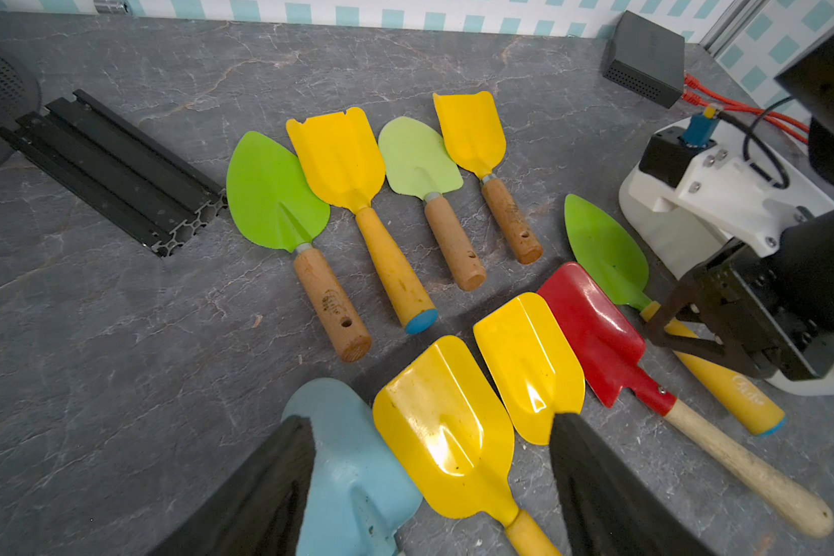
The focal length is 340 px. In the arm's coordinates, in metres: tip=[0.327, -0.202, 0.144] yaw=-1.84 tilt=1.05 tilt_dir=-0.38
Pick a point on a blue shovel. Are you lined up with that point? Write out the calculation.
Blue shovel: pixel (347, 464)
Where the gripper would land, going straight down: (387, 457)
Error right in the picture ~ -0.023 m
Error up in the picture ~ -0.003 m
Picture right, in the arm's axes = (cos(yaw), sin(yaw)) = (cos(-1.84), sin(-1.84)) = (-0.266, -0.964)
Picture up, in the arm's axes = (-sin(yaw), cos(yaw)) = (0.964, -0.266)
Move = error right * picture right + error up * picture up = -0.023 * (-0.266, -0.964) + (-0.003) * (0.964, -0.266) = (0.003, 0.023) m
Target = tip + move = (0.327, -0.202) + (0.003, 0.023) = (0.330, -0.179) m
Distance to move = sqrt(0.003**2 + 0.023**2) = 0.023 m
Lined up (within 0.02 m)? 0.023 >= 0.02, so no
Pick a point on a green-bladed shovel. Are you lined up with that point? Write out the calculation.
Green-bladed shovel: pixel (606, 250)
Where the gripper would land, going straight down: (387, 457)
Error right in the picture ~ 0.196 m
Error up in the picture ~ 0.157 m
Picture right, in the arm's axes = (cos(yaw), sin(yaw)) = (cos(-1.84), sin(-1.84)) = (-0.266, -0.964)
Picture up, in the arm's axes = (-sin(yaw), cos(yaw)) = (0.964, -0.266)
Move = error right * picture right + error up * picture up = 0.196 * (-0.266, -0.964) + 0.157 * (0.964, -0.266) = (0.099, -0.231) m
Target = tip + move = (0.327, -0.202) + (0.099, -0.231) = (0.426, -0.433) m
Distance to move = sqrt(0.099**2 + (-0.231)**2) = 0.251 m
Lined up (within 0.02 m)? 0.251 >= 0.02, so no
